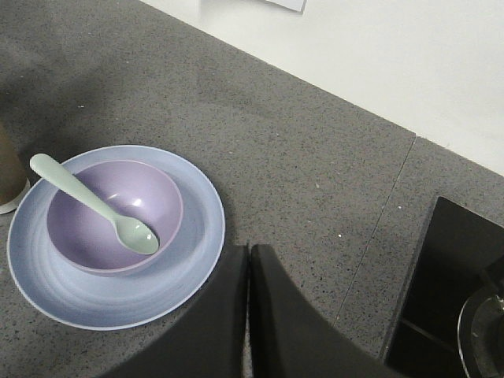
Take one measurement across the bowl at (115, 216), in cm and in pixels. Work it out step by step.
Physical span ~ 13.4 cm
Endpoints: (67, 261), (164, 172)
Apparent span = sqrt((164 - 67)**2 + (261 - 172)**2) = 132 px
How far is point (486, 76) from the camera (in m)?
0.52
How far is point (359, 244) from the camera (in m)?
0.48
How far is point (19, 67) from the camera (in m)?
0.58
